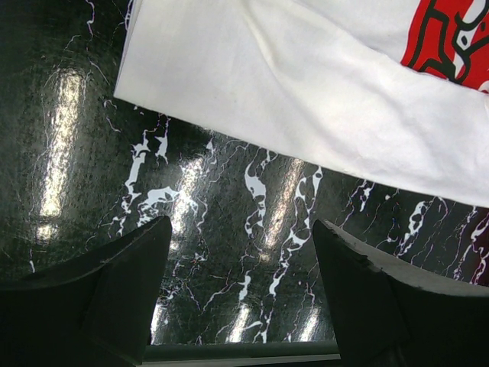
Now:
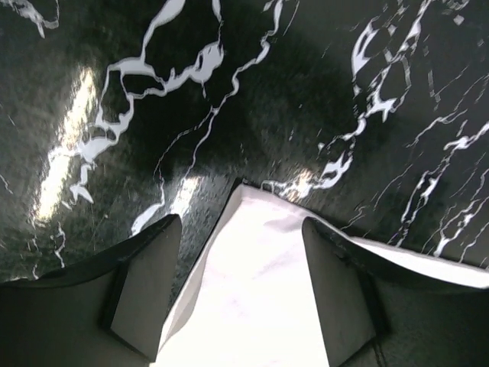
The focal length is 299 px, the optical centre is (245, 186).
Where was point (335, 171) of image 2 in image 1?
out of view
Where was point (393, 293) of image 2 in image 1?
on the gripper
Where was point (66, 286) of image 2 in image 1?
on the gripper
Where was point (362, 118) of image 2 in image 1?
out of view
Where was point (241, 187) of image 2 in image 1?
out of view
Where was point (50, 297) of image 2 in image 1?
on the gripper
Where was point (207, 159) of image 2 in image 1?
out of view
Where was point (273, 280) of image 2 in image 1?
out of view
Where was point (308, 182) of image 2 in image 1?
out of view
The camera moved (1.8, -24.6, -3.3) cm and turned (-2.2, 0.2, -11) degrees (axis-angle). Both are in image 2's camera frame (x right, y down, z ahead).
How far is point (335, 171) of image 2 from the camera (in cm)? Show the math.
In image 1: out of view, so can't triangulate
Depth ≈ 19.8 cm
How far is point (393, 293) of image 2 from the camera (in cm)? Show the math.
In image 1: it moves with the camera, so can't triangulate
Depth ≈ 6.2 cm
